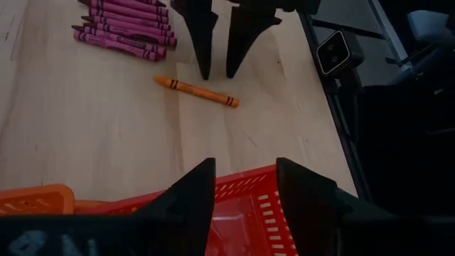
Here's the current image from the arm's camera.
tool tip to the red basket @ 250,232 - 12cm.
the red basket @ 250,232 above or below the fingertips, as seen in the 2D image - Below.
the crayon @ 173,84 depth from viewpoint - 24cm.
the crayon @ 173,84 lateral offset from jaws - Left: 7cm.
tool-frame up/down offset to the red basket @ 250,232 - Down: 10cm.
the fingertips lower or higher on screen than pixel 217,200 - Higher.
